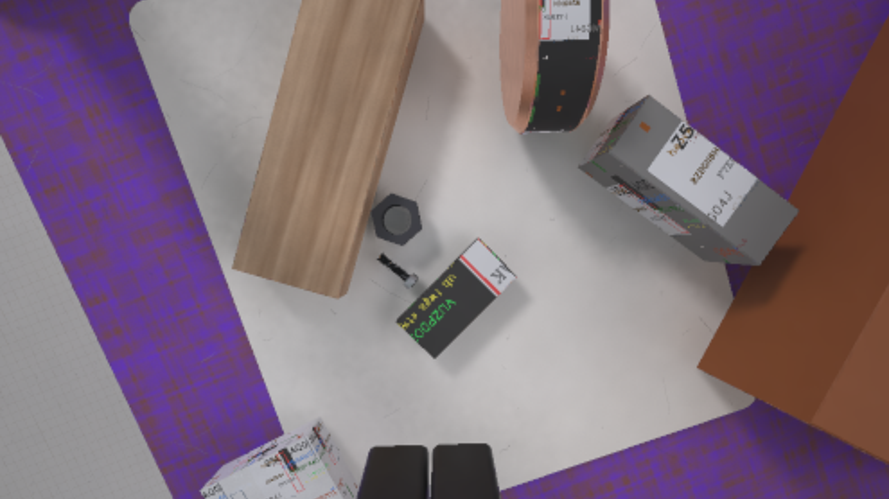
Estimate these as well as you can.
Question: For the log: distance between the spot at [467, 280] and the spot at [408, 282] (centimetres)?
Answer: 3

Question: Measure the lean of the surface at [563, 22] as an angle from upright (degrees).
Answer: 78

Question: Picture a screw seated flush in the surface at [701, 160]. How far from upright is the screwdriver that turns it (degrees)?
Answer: 0

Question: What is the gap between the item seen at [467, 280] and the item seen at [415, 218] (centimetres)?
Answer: 3

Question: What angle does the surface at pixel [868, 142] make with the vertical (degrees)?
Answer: 0

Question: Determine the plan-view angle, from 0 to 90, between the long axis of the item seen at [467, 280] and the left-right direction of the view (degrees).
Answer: 45

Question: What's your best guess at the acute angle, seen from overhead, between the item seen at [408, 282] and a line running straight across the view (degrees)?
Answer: 39

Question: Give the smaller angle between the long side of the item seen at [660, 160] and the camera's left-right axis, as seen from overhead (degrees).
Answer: 35

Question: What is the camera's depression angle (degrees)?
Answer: 88

